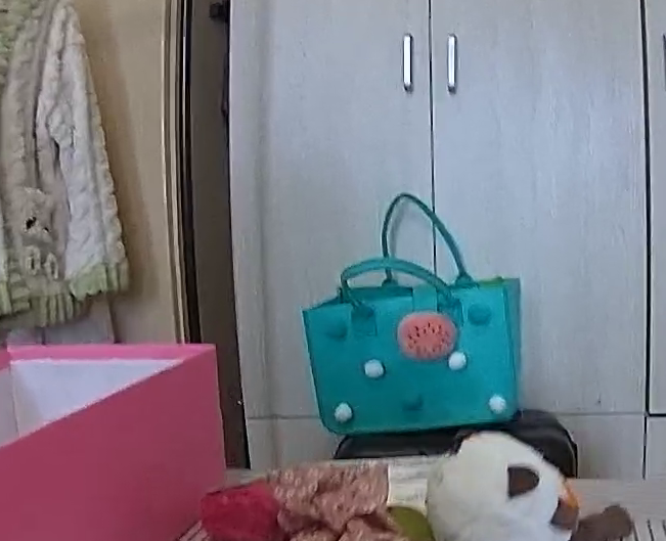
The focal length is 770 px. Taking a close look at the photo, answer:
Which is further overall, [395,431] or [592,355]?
[592,355]

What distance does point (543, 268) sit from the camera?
1.168m

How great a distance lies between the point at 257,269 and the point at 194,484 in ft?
2.636

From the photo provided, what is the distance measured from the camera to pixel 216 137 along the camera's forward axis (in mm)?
1505

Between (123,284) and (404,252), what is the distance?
50.4 cm

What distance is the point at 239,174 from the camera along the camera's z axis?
1273 millimetres

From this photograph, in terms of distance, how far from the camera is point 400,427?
3.484 ft

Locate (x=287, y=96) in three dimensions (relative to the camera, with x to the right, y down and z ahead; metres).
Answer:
(-0.081, -0.287, 1.246)

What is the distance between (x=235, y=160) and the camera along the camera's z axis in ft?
4.173

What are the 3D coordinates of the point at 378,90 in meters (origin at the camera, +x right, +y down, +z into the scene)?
(0.063, -0.290, 1.211)

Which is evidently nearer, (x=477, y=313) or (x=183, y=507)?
(x=183, y=507)

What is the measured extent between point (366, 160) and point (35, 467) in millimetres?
952

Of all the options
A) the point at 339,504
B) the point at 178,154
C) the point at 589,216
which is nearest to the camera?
the point at 339,504

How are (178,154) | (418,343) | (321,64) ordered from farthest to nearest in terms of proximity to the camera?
(178,154), (321,64), (418,343)

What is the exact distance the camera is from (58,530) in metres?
0.338

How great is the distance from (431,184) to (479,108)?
14.2 cm

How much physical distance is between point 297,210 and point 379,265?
0.349 metres

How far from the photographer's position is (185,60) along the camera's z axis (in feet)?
4.407

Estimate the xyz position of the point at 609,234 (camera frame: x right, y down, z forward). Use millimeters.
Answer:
(426, -64, 1141)

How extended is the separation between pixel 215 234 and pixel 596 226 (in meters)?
0.704

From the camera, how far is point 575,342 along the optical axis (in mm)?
1163

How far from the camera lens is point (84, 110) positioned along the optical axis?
1303mm

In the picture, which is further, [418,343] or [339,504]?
[418,343]
